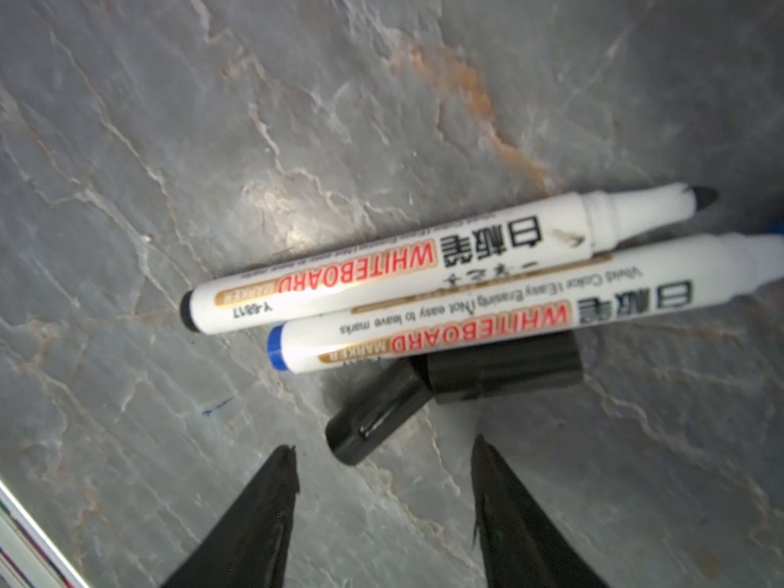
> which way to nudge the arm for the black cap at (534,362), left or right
Right, I think.
